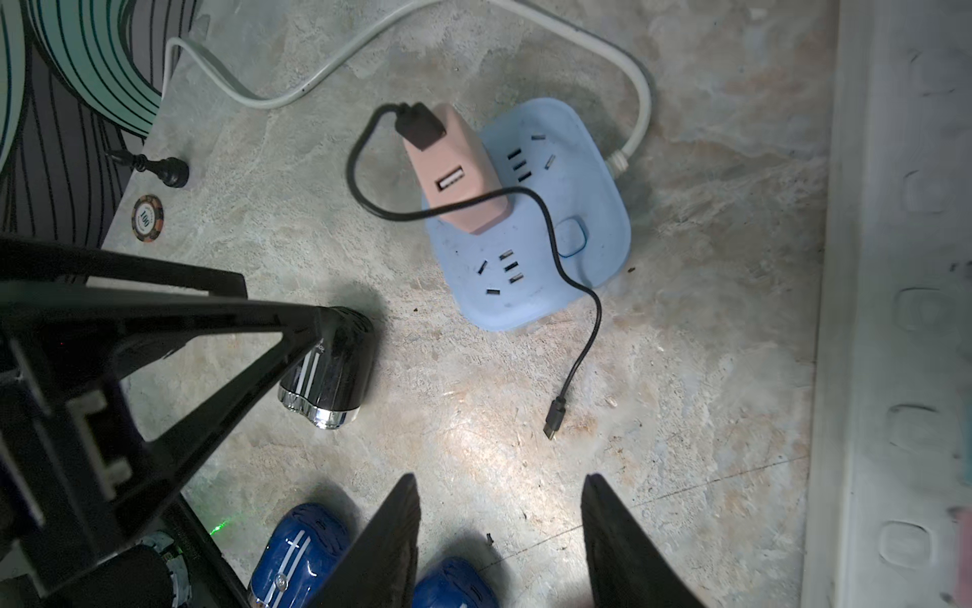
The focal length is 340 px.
gripper lateral delta to the poker chip	33.0 centimetres left
depth of the poker chip	32.1 centimetres
